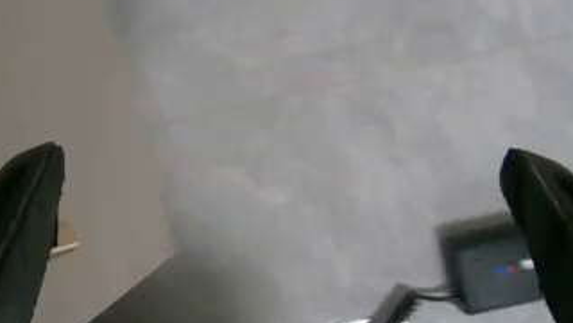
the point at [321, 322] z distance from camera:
73.4 cm
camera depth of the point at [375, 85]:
76.2 cm
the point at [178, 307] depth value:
73.1 cm
